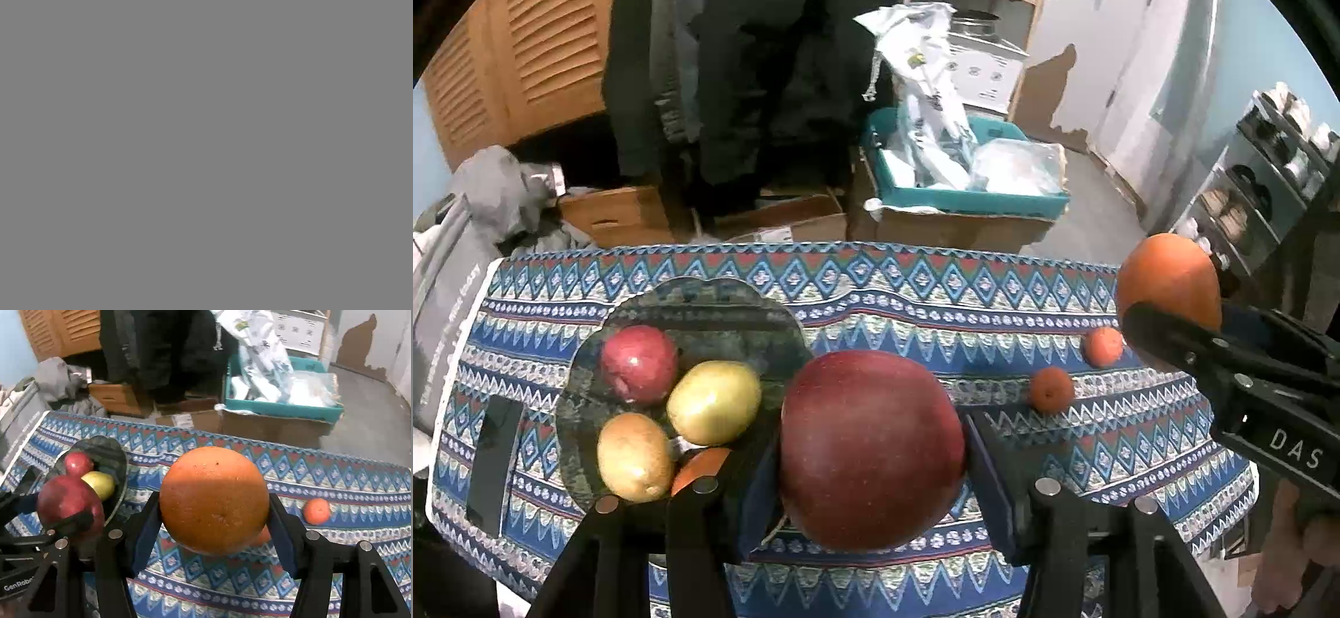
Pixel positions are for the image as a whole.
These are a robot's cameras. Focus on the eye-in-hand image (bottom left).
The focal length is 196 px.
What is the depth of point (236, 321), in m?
0.44
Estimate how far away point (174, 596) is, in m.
0.23
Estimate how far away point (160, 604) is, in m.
0.21
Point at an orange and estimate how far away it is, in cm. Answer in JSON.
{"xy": [214, 498], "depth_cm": 9.0}
